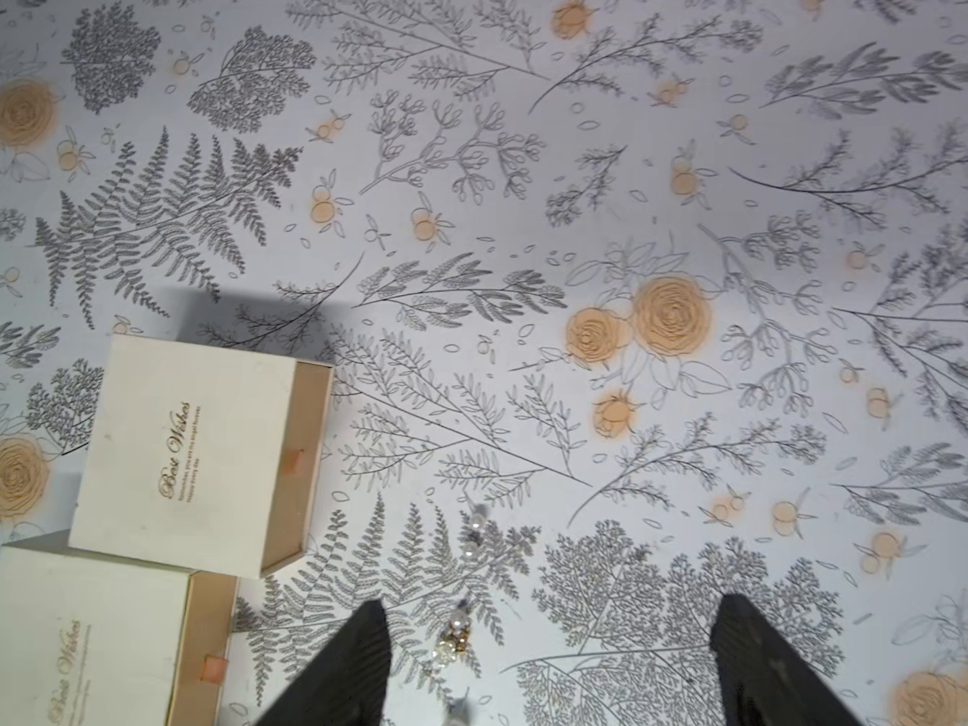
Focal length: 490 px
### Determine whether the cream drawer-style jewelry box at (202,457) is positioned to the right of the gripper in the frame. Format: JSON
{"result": false}

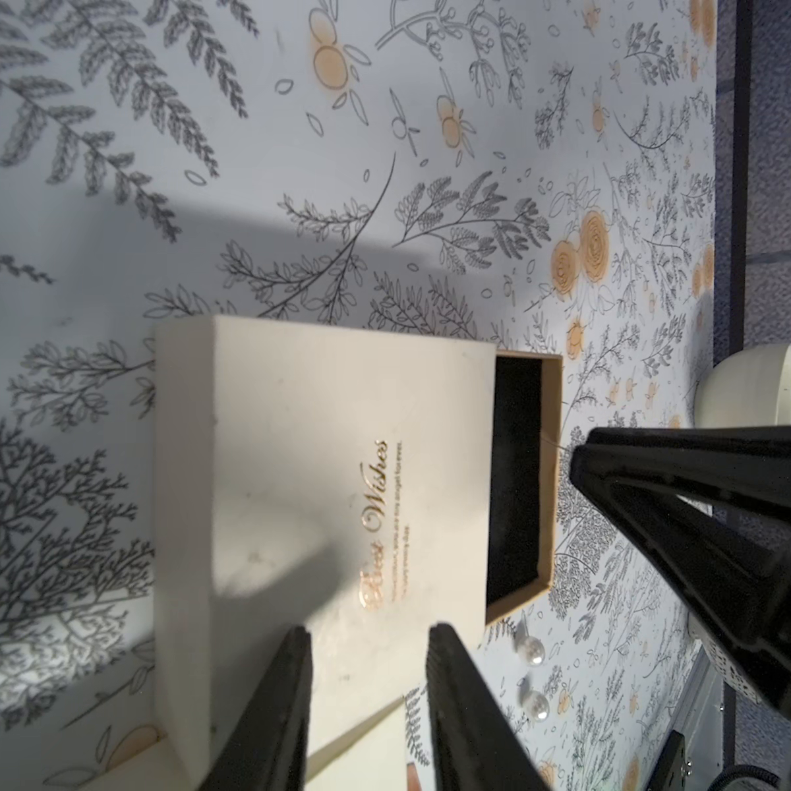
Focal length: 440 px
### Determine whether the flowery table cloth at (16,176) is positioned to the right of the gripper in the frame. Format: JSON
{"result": false}

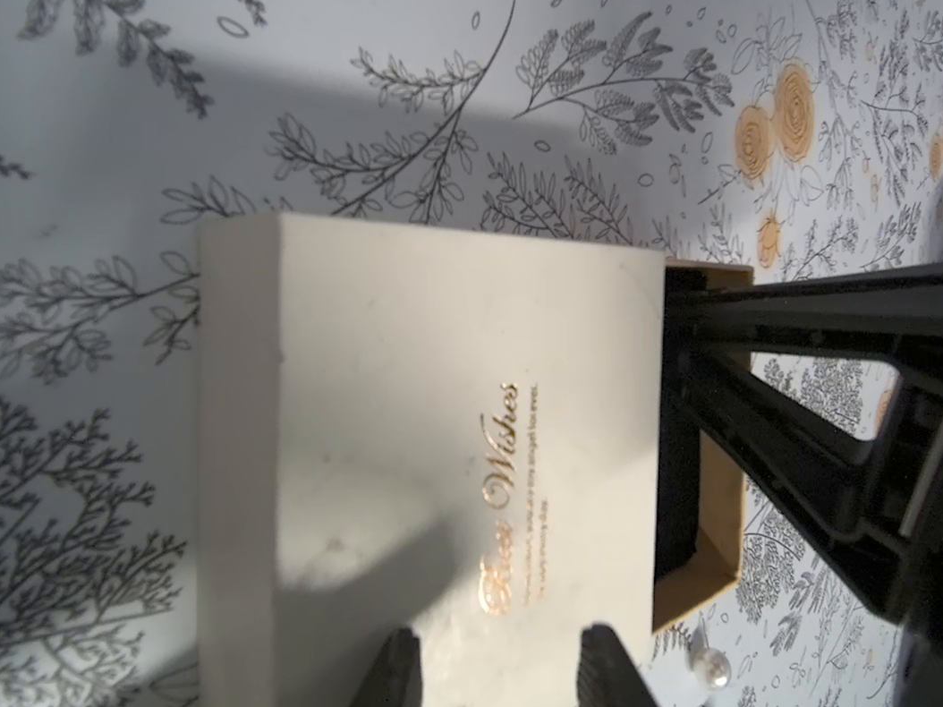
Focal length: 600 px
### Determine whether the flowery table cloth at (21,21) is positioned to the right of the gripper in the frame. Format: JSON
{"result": false}

